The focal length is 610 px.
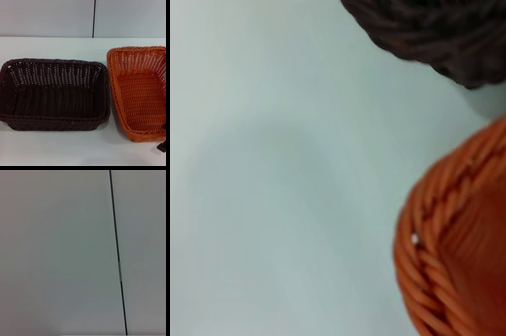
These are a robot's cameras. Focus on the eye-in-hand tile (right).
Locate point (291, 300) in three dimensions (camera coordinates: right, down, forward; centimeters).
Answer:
(-2.1, 6.1, 28.1)

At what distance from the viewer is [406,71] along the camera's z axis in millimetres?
296

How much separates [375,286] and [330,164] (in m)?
0.062

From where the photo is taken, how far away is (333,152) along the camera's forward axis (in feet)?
0.966

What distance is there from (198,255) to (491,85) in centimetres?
16.0

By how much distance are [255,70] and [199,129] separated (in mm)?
41

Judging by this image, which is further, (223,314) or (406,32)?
(223,314)

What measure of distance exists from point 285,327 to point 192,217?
0.234ft

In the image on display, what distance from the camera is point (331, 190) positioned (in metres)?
0.290

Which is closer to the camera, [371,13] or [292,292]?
[371,13]

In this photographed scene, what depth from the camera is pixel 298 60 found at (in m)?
0.312

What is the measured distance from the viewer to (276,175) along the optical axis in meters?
0.299

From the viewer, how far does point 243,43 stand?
0.323 meters

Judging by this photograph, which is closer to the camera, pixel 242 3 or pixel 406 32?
pixel 406 32

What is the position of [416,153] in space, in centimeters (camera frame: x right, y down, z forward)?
(3.7, -0.7, 28.3)

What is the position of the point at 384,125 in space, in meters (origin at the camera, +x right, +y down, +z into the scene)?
(0.022, -0.021, 0.291)

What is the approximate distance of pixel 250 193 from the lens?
0.300 metres

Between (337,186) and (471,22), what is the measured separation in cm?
11.9

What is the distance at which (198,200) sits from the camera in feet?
1.003

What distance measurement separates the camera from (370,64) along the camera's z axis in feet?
0.989

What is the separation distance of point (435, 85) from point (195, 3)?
0.454ft
